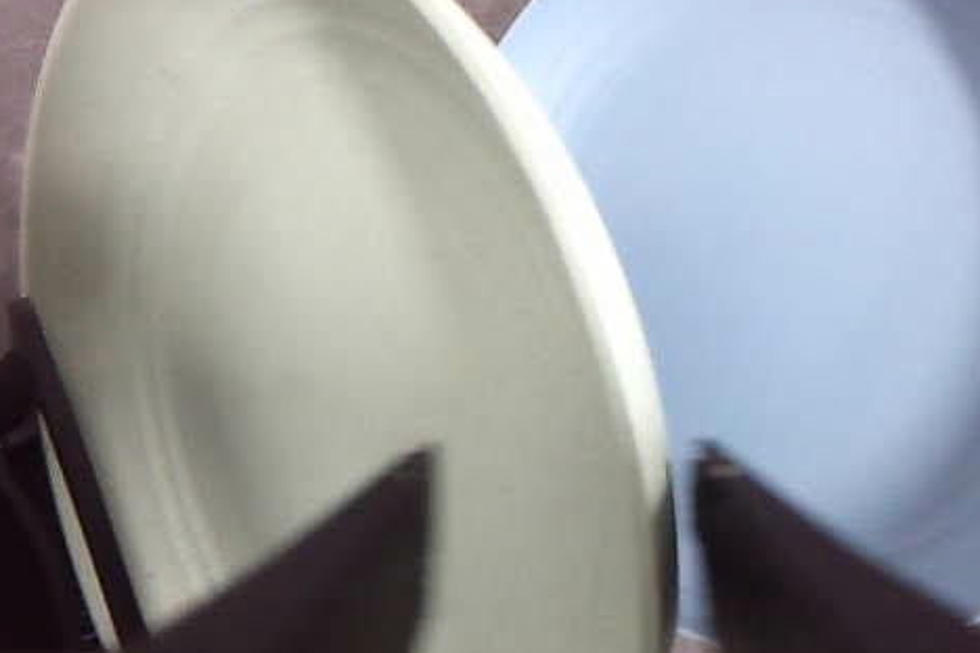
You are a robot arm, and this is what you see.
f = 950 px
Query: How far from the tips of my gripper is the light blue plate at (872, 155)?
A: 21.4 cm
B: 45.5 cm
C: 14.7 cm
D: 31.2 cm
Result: C: 14.7 cm
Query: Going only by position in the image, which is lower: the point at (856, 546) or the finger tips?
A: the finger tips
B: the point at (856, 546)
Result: B: the point at (856, 546)
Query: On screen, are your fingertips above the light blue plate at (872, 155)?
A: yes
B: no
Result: B: no
